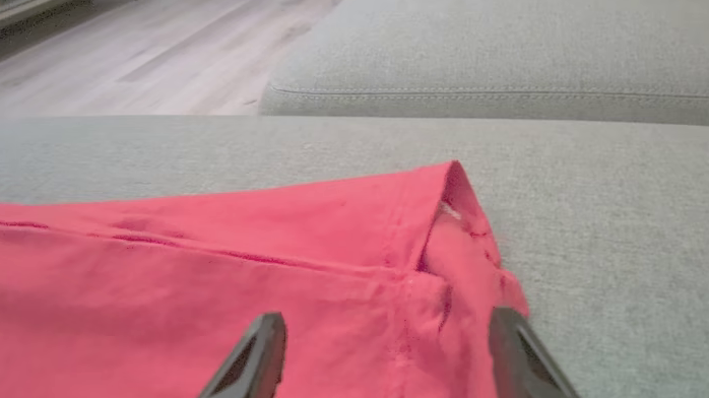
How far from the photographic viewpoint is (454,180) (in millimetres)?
209

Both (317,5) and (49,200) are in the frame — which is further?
(317,5)

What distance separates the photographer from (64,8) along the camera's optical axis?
2.959m

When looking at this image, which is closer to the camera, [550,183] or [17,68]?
[550,183]

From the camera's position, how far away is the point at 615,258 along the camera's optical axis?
7.42 inches

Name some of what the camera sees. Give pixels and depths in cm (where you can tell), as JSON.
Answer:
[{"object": "red garment", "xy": [84, 319]}, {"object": "grey sofa", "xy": [694, 339], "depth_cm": 15.1}]

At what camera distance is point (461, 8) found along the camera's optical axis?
591 mm

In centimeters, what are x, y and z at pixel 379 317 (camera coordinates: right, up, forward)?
(0.8, -3.6, 15.1)

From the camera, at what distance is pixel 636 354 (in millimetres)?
149

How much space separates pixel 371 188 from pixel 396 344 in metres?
0.078

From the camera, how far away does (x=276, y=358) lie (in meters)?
0.096

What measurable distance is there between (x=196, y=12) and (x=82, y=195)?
2.423 meters

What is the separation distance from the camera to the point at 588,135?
11.74 inches

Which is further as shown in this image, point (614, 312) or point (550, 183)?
point (550, 183)

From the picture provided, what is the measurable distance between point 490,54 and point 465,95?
5.4 centimetres

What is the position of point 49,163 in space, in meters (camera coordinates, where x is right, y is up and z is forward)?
(-0.197, 0.022, 0.339)

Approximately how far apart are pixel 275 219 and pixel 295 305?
0.051 metres

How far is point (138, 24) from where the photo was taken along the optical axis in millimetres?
2408
